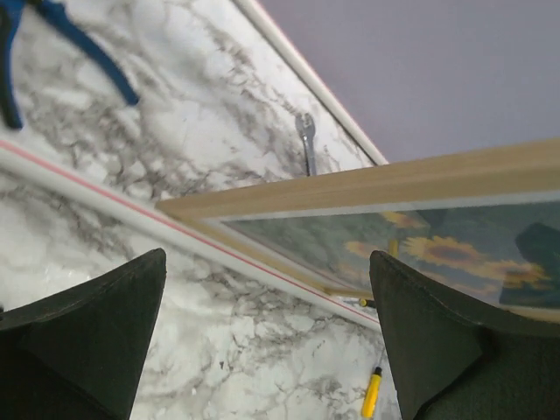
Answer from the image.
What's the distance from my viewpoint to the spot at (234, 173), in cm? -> About 47.6 centimetres.
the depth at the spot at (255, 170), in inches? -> Around 20.0 inches.
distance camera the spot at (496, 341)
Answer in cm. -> About 6.1 centimetres from the camera.
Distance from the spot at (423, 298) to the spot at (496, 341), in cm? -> roughly 3.1 centimetres
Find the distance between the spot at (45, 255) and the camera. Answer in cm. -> Roughly 29.4 centimetres from the viewpoint.
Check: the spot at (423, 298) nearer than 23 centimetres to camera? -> yes
